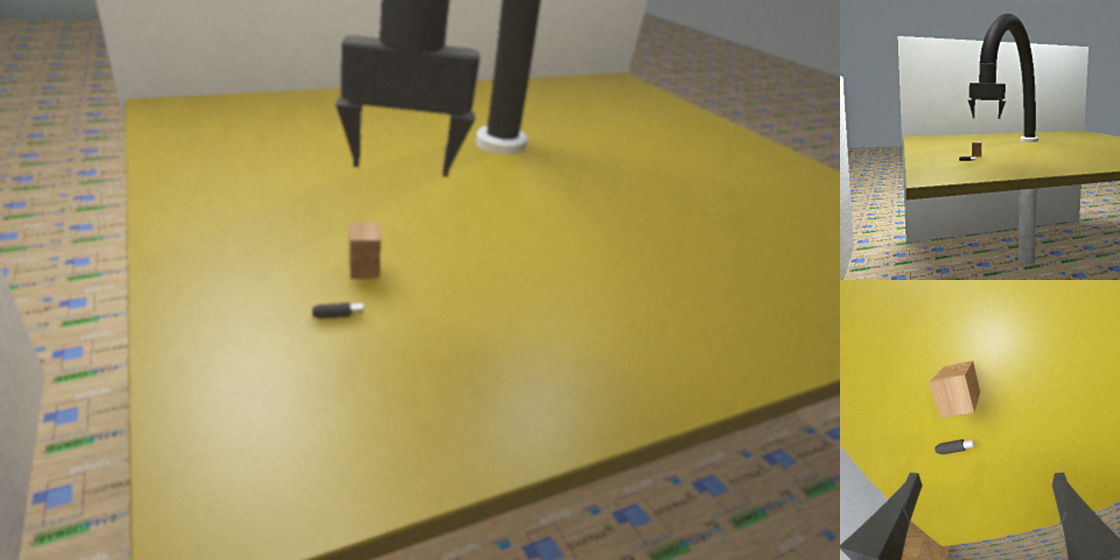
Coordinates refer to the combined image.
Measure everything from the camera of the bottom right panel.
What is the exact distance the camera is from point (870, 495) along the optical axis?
673mm

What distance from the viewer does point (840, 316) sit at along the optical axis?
222 mm

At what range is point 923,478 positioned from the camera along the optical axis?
13.47 inches

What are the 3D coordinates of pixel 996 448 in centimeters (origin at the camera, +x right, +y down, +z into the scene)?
(2.3, 3.9, 29.5)

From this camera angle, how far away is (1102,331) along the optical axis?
0.202 metres

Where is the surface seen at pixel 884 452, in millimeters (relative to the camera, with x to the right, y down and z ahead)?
(-152, 50, 323)

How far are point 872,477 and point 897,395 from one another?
0.188 meters

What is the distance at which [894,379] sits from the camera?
0.852 feet

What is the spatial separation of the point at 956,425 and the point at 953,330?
11.9cm

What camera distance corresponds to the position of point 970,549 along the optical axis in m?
1.703

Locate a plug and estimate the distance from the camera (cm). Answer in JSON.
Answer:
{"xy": [953, 446], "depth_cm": 28.3}

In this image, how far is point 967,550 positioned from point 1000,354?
6.362 ft

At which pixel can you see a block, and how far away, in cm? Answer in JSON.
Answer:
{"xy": [956, 389], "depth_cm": 20.0}

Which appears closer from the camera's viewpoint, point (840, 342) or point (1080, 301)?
point (1080, 301)

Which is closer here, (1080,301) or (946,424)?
(1080,301)

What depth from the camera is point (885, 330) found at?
0.753ft

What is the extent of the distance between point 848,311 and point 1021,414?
260mm

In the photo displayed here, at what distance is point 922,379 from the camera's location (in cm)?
25.6
